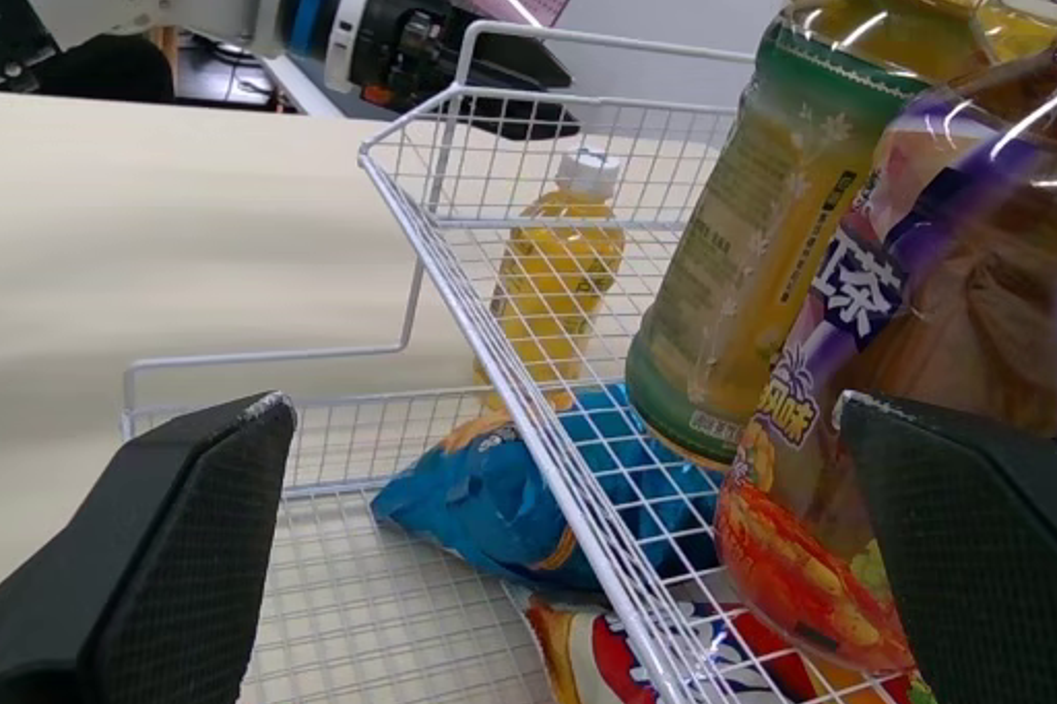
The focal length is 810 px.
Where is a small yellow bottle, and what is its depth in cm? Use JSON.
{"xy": [558, 267], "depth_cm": 38.0}
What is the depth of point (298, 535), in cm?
35.7
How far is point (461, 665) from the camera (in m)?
0.319
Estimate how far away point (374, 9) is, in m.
0.347
